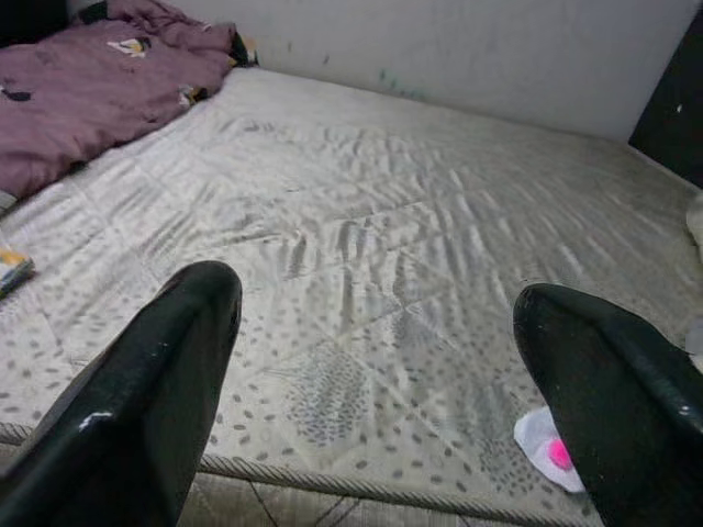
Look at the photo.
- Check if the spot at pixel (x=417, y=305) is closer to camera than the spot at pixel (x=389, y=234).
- Yep
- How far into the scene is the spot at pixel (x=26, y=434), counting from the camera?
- 29.5 centimetres
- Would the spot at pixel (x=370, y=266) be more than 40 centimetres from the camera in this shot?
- Yep
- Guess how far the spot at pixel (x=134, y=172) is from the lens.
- 63.8 centimetres
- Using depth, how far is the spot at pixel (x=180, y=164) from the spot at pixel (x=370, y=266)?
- 36.2 centimetres
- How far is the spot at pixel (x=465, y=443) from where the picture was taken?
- 34.8 centimetres
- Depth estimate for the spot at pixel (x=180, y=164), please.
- 69.0 centimetres
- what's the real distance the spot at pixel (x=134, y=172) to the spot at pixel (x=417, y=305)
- 44.9 centimetres
